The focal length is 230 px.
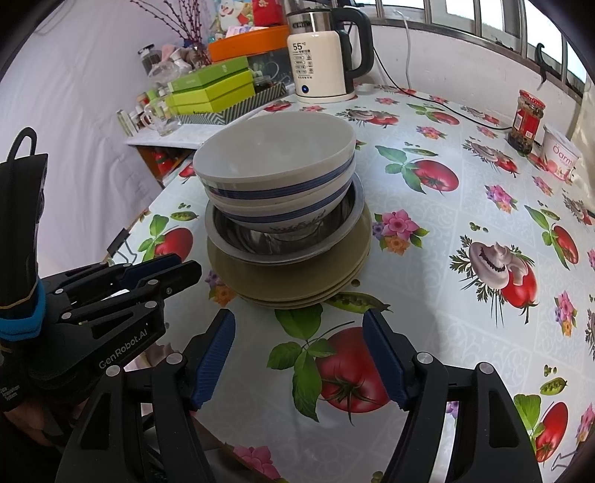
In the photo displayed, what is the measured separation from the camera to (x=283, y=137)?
0.554ft

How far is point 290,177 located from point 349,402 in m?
0.15

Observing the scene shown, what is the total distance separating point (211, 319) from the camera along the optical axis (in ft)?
0.64

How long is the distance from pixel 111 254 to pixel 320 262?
0.34 metres

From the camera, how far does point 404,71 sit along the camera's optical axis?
1.478ft

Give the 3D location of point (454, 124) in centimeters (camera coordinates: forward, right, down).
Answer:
(33.4, 32.6, -26.6)

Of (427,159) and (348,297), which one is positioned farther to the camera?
(427,159)

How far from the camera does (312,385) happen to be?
14.9 cm

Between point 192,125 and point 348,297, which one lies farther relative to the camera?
point 192,125

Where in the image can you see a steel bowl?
(282, 249)

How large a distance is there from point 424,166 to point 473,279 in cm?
17.2

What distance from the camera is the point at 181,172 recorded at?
35.6 cm

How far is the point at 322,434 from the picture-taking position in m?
0.12

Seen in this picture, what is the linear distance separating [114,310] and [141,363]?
0.430 feet

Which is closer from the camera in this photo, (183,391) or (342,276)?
(183,391)

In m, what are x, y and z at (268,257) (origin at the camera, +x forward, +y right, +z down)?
(0.147, -0.019, 0.003)

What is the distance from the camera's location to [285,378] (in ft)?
0.51

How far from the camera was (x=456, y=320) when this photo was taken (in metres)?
0.15
